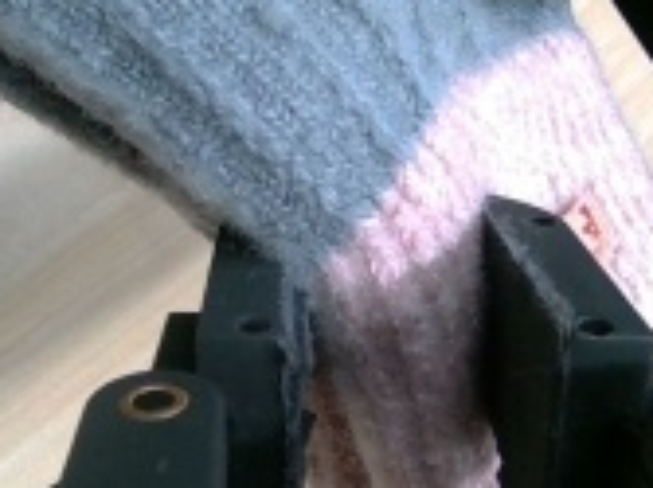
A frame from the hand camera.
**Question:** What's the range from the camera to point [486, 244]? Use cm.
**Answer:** About 9.3 cm.

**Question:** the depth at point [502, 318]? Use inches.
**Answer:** About 3.5 in.

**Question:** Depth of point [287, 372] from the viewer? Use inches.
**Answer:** About 3.1 in.

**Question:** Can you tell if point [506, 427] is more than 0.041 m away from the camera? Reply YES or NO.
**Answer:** YES.

